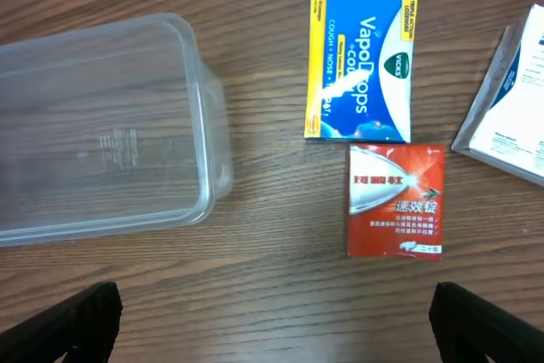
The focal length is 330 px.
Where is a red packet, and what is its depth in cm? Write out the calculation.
Position in the image: (396, 186)
Edge pixels: (394, 255), (396, 145)
Size in the image = sqrt((396 - 394)^2 + (255 - 145)^2) = 110 px
Actual size ≈ 8.4 cm
Distance from the camera = focal length * actual size / size in the image = 330 * 8.4 / 110 = 25.2 cm
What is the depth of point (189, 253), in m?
0.309
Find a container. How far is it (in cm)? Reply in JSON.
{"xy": [91, 135], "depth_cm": 32.0}
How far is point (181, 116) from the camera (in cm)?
30.6
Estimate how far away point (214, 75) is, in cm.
29.8
